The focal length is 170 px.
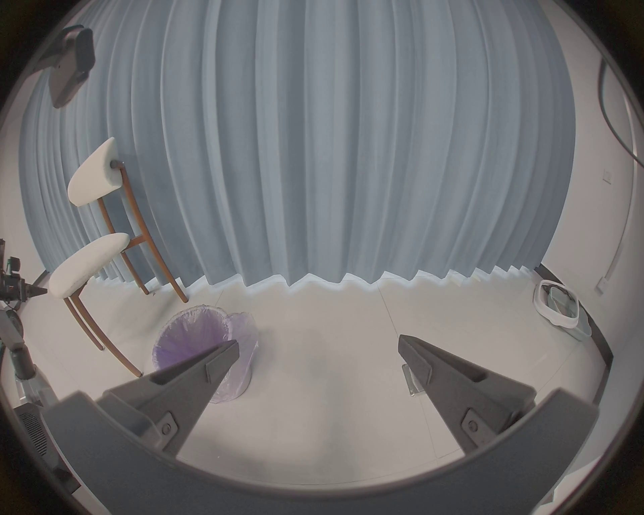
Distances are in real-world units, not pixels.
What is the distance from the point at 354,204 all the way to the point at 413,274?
0.48m

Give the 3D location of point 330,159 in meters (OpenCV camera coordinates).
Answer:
(0.032, -0.334, 0.546)

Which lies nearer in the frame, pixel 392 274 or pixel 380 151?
pixel 380 151

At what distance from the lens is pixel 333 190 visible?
23.35 inches

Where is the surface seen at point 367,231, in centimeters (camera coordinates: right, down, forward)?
(19.7, -11.0, 71.3)

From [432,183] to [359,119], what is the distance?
0.37m

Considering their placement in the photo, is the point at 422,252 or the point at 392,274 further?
the point at 392,274

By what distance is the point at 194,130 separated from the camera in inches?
18.42

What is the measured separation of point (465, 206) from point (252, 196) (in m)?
0.92

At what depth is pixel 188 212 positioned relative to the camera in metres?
0.59

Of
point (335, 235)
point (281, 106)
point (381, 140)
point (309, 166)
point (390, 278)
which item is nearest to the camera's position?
point (281, 106)

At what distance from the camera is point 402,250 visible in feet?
2.55

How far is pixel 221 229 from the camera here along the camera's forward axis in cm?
72.9

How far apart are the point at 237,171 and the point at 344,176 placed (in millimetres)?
386

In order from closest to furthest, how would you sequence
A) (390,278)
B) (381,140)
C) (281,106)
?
(281,106) → (381,140) → (390,278)

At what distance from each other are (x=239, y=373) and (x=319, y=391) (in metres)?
0.26

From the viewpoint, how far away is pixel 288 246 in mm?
698

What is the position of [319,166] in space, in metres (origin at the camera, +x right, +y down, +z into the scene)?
(-0.005, -0.326, 0.577)

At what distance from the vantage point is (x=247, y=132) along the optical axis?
506mm

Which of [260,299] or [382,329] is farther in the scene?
[260,299]

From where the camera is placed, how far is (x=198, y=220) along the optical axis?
635mm

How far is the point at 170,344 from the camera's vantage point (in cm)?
34.5

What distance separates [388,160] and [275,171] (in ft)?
1.29
